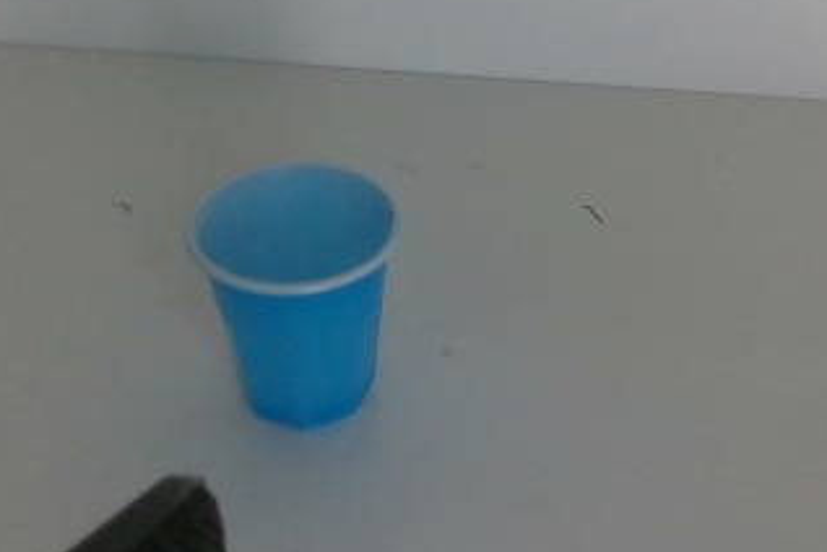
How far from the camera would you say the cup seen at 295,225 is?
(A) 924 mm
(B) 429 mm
(B)
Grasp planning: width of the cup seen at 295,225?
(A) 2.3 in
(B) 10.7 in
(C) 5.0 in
(A)
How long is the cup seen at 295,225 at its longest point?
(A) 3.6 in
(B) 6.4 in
(A)
